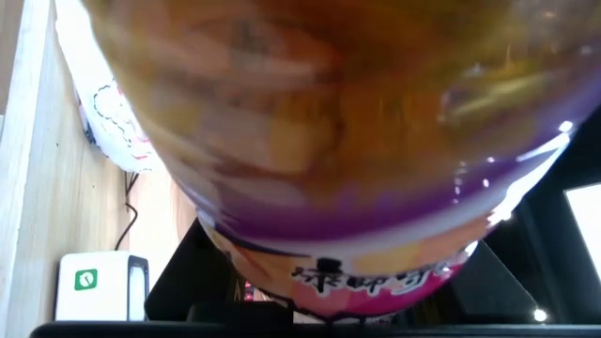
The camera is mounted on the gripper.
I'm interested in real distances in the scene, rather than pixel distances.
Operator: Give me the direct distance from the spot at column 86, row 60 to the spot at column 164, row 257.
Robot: 0.443 m.
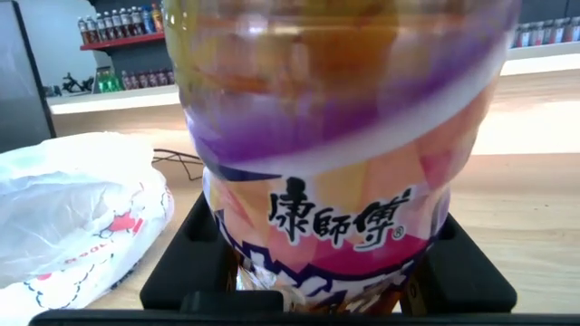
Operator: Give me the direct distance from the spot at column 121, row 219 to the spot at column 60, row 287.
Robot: 0.151 m.
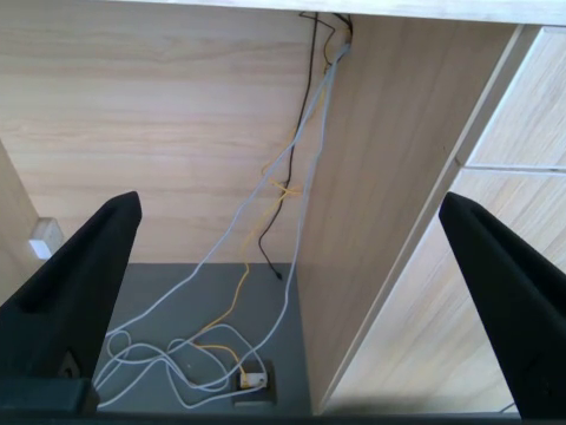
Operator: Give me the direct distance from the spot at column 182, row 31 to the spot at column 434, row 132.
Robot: 0.502 m.
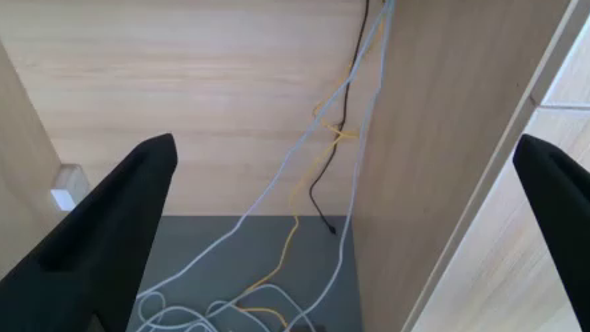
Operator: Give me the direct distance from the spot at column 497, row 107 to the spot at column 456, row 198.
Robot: 0.127 m.
